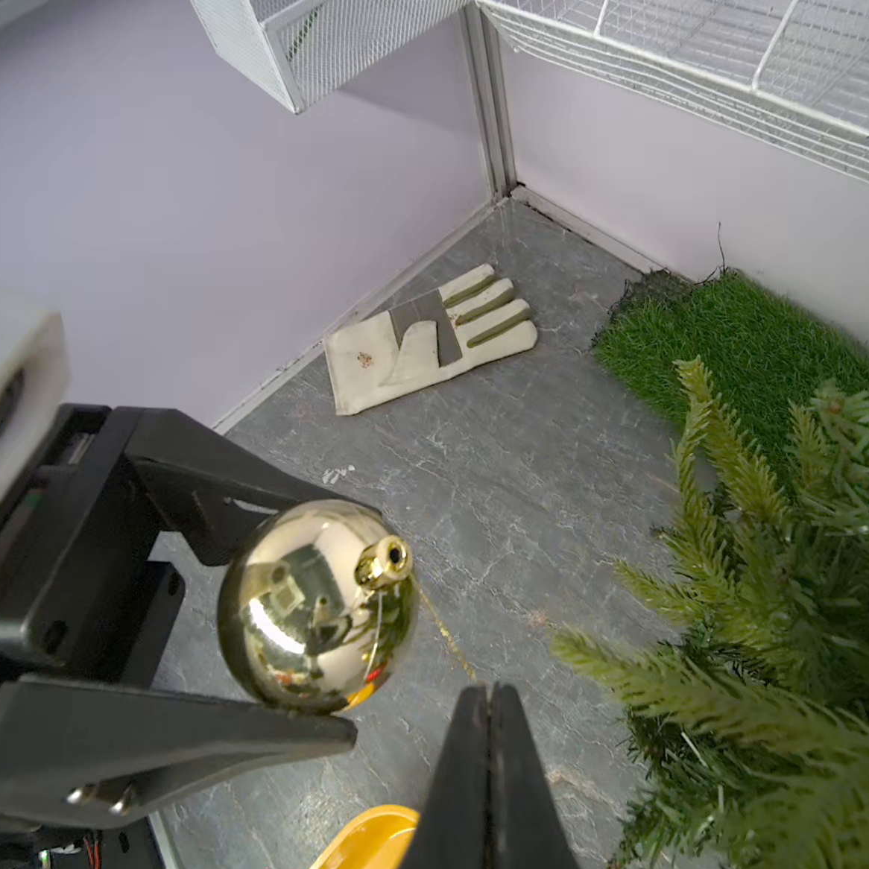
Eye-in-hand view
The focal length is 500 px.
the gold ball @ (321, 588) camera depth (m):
0.135
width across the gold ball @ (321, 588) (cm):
5.3
